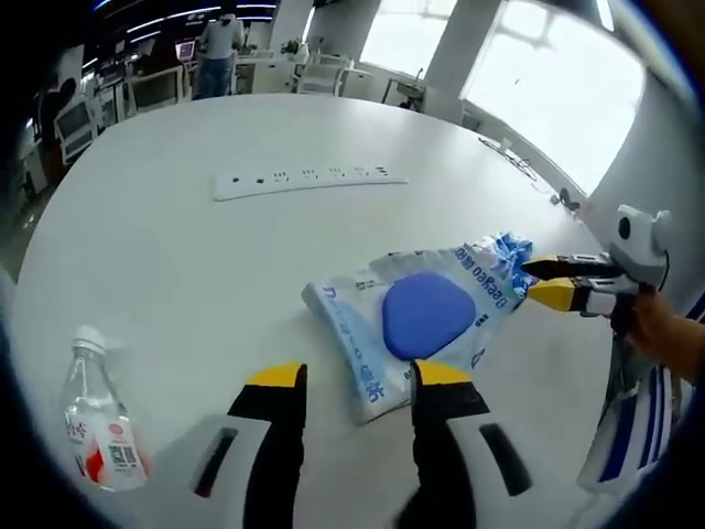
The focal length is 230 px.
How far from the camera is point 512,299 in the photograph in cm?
22.0

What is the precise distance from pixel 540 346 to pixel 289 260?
1.056 ft

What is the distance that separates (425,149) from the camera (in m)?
0.526

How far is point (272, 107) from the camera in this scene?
0.480 metres

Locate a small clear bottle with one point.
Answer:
(97, 424)

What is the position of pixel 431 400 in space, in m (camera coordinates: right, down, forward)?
(0.029, 0.055, 0.078)

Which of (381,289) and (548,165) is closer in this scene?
(381,289)

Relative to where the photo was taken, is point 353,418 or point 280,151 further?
point 280,151

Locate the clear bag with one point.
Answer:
(369, 331)

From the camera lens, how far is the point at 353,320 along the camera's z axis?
0.173m

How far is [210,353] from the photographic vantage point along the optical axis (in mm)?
133

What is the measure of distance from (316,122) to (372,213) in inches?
12.82

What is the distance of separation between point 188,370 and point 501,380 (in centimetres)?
27.5

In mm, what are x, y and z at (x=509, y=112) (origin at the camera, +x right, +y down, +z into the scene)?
(1532, -1518, 1618)

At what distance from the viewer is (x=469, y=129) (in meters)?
1.940

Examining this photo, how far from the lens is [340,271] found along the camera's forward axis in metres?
0.213

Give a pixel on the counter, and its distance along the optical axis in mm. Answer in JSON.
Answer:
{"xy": [165, 198], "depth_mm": 204}

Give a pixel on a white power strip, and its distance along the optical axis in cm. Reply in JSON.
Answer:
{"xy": [308, 180], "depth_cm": 29.3}

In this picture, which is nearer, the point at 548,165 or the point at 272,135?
the point at 272,135

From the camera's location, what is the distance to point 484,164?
25.57 inches

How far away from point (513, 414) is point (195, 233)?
1.216ft
